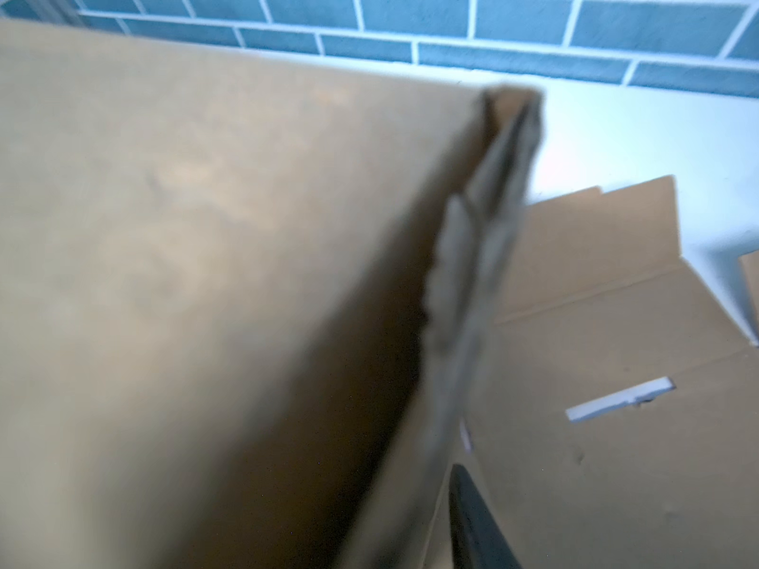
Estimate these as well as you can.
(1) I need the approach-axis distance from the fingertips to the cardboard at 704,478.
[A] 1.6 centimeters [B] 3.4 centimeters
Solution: B
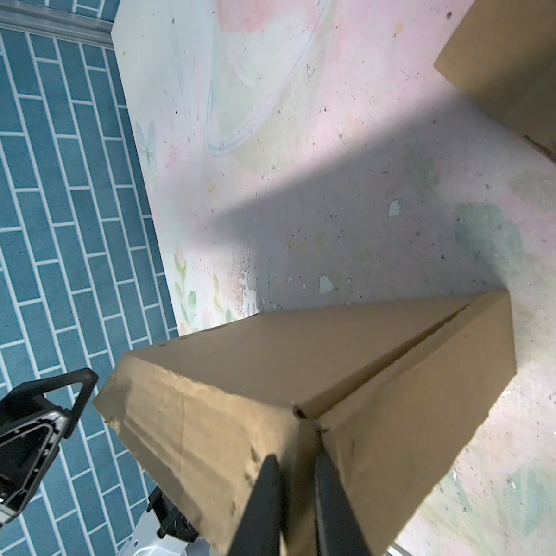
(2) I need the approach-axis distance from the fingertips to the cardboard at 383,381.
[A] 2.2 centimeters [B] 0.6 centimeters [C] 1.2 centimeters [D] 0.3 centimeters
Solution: A
